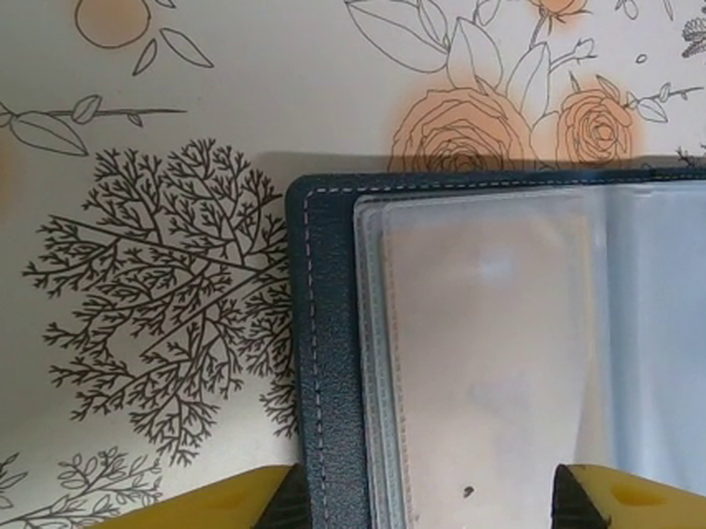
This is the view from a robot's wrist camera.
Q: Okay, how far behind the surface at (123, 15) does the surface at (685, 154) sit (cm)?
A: 6 cm.
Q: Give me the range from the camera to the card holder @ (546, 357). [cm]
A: 14 cm.
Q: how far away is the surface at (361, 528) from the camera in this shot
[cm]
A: 13 cm.
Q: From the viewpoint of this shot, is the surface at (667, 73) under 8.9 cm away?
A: No.
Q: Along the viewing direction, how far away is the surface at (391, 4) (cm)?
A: 14 cm.
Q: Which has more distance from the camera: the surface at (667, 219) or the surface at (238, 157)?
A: The surface at (667, 219).
